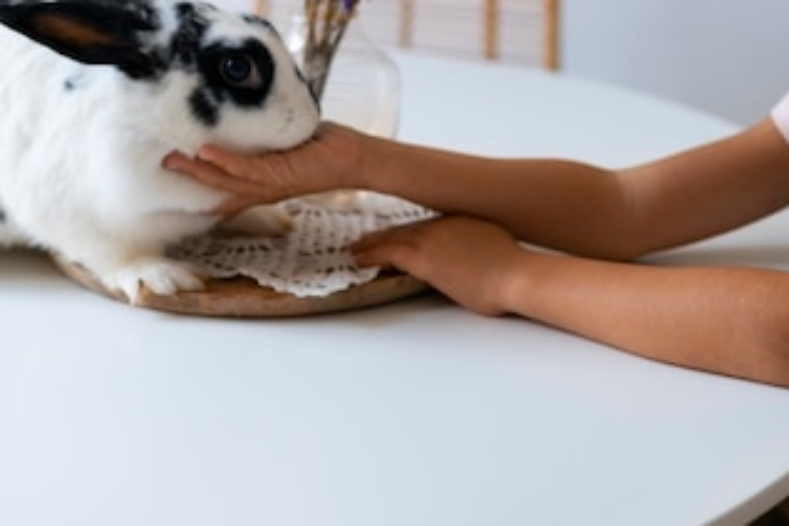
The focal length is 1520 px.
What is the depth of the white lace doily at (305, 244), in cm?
106.7
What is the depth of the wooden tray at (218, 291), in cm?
99.5
